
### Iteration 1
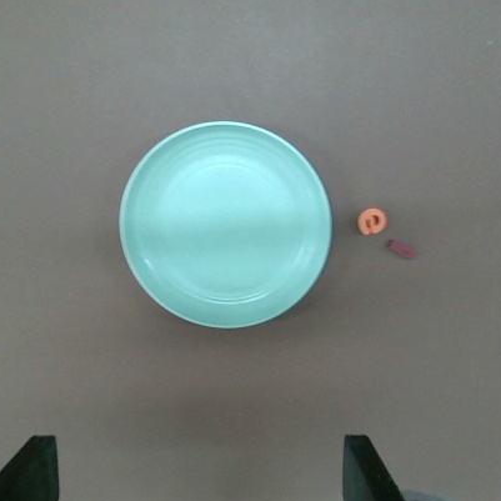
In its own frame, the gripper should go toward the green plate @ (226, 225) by 0.004 m to the right and 0.071 m up.
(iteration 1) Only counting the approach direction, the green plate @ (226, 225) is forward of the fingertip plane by 0.319 m.

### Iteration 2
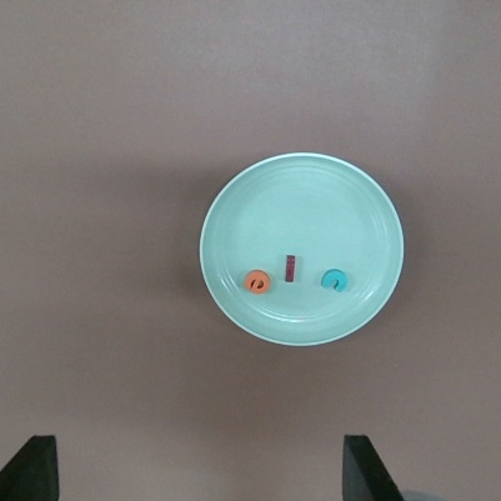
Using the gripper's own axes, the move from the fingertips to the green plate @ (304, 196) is 0.080 m to the right, 0.099 m up and 0.321 m forward.
